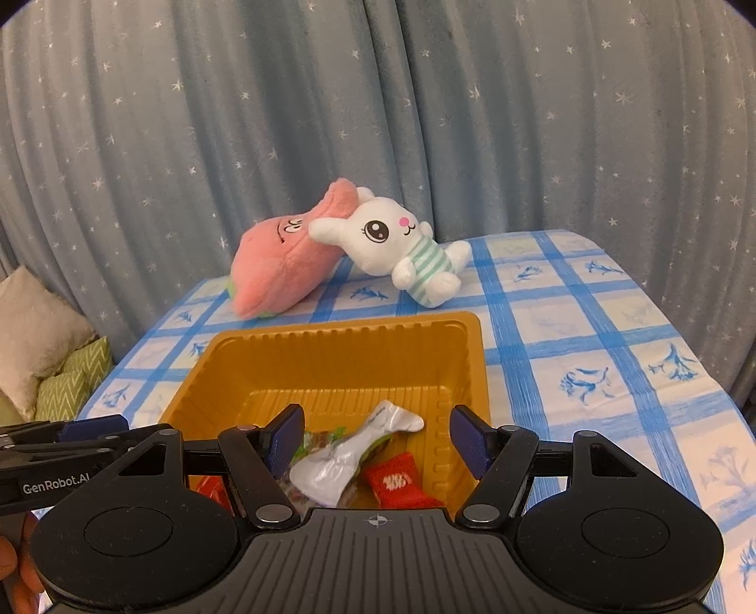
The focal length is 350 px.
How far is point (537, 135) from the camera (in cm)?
54.0
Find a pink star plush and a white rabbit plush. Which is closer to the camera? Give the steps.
Pink star plush: pixel (283, 264), depth ≈ 44.6 cm
White rabbit plush: pixel (397, 245), depth ≈ 39.9 cm
Depths: 39.9 < 44.6
Answer: white rabbit plush
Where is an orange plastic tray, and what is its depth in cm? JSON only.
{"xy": [330, 359], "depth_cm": 33.3}
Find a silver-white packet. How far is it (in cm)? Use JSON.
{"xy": [349, 458], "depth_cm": 23.9}
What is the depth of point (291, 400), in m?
0.35
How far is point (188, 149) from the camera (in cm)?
59.0
